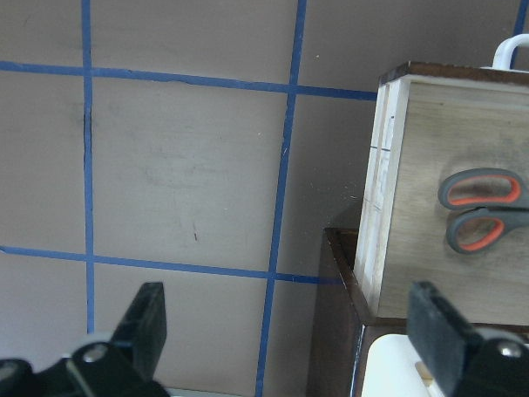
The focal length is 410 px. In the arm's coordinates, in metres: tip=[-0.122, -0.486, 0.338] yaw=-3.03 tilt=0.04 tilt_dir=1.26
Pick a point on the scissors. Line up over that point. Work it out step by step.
Scissors: pixel (497, 192)
Where the gripper would land: (277, 150)
Gap right in the image ≈ 0.196 m
Gap up in the image ≈ -0.020 m
Image right, in the arm's axes = (cos(yaw), sin(yaw)) = (cos(-3.03), sin(-3.03)) = (-0.994, -0.111)
Image up, in the arm's axes = (-sin(yaw), cos(yaw)) = (0.111, -0.994)
Move = gap right · image right + gap up · image up = 0.196 · (-0.994, -0.111) + (-0.020) · (0.111, -0.994) = (-0.197, -0.002) m
Goal = tip + move = (-0.122, -0.486) + (-0.197, -0.002) = (-0.319, -0.488) m
Length of the move = √((-0.197)² + (-0.002)²) = 0.197 m
Lined up to begin with (within 0.02 m)? 0.197 ≥ 0.02, so no
